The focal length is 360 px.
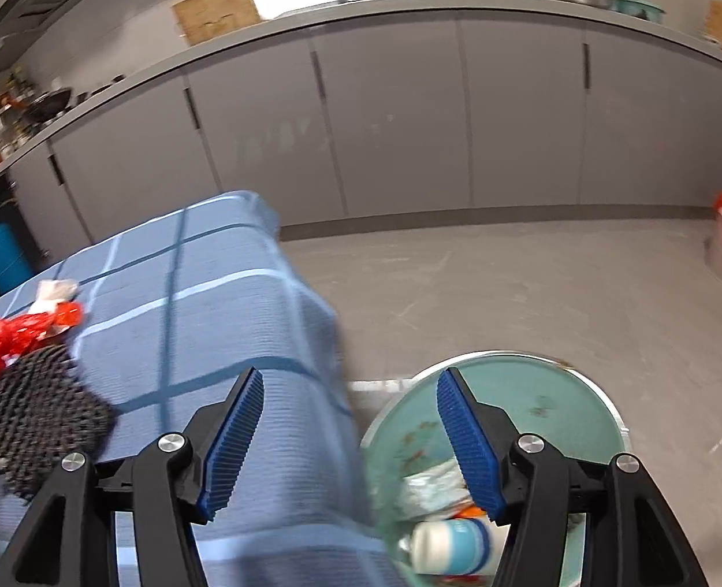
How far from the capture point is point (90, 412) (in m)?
0.173

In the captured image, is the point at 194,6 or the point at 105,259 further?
the point at 194,6

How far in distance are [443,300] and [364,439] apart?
2.421ft

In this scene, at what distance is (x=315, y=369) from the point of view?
22.9 centimetres

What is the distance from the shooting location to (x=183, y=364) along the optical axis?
21.2cm

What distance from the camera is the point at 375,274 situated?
1.089 meters

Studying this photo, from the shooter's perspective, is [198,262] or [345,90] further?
[345,90]

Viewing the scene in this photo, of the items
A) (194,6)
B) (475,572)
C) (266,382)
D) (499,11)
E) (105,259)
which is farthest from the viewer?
(194,6)

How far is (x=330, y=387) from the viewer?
0.786 feet

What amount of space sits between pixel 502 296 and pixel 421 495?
0.729 m

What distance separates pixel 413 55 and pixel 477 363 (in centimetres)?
91.8

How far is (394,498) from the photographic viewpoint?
0.303m

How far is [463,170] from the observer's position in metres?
1.066

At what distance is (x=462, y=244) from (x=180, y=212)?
0.912 metres

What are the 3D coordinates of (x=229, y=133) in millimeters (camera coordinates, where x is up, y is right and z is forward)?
(523, -427, 1027)

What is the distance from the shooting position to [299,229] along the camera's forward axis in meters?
1.270

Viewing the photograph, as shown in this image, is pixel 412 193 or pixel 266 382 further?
pixel 412 193

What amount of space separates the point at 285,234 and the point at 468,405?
126.1 cm

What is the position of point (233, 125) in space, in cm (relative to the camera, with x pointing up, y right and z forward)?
(54.2, -41.0, 100.7)

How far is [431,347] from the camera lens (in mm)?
844

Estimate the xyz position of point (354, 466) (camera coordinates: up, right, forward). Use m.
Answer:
(-0.104, -0.003, 0.196)

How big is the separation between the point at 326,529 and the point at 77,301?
35.7 centimetres

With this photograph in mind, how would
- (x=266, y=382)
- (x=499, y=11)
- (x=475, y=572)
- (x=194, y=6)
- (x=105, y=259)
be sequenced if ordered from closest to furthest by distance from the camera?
1. (x=266, y=382)
2. (x=475, y=572)
3. (x=105, y=259)
4. (x=499, y=11)
5. (x=194, y=6)
